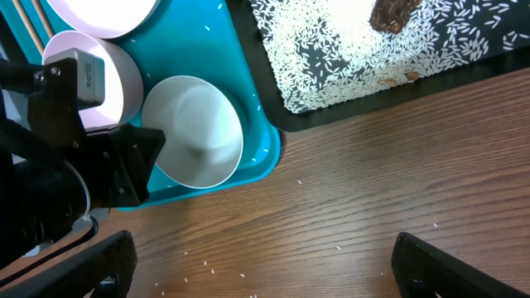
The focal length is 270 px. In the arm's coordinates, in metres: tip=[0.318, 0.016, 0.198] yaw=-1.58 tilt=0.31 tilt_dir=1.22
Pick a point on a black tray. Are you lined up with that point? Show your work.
Black tray: pixel (512, 61)
Where the gripper would land: (318, 125)
Gap right in the picture ~ 0.145 m
Gap up in the picture ~ 0.060 m
Picture right, in the arm's axes = (cos(yaw), sin(yaw)) = (cos(-1.58), sin(-1.58)) = (-0.009, -1.000)
Picture up, in the arm's axes = (-sin(yaw), cos(yaw)) = (1.000, -0.009)
Move = gap right * picture right + gap up * picture up = 0.145 * (-0.009, -1.000) + 0.060 * (1.000, -0.009) = (0.059, -0.146) m
New position = tip + move = (0.318, 0.016) + (0.059, -0.146) = (0.377, -0.130) m
Length of the move = sqrt(0.059**2 + (-0.146)**2) = 0.157 m
Lined up (within 0.02 m)? 0.157 >= 0.02, so no
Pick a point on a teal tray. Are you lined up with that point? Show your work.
Teal tray: pixel (185, 42)
Where the gripper would land: (318, 125)
Gap right in the picture ~ -0.152 m
Gap up in the picture ~ 0.079 m
Picture right, in the arm's axes = (cos(yaw), sin(yaw)) = (cos(-1.58), sin(-1.58)) = (-0.009, -1.000)
Picture up, in the arm's axes = (-sin(yaw), cos(yaw)) = (1.000, -0.009)
Move = gap right * picture right + gap up * picture up = -0.152 * (-0.009, -1.000) + 0.079 * (1.000, -0.009) = (0.080, 0.151) m
New position = tip + move = (0.318, 0.016) + (0.080, 0.151) = (0.398, 0.167) m
Length of the move = sqrt(0.080**2 + 0.151**2) = 0.171 m
Lined up (within 0.02 m)? 0.171 >= 0.02, so no
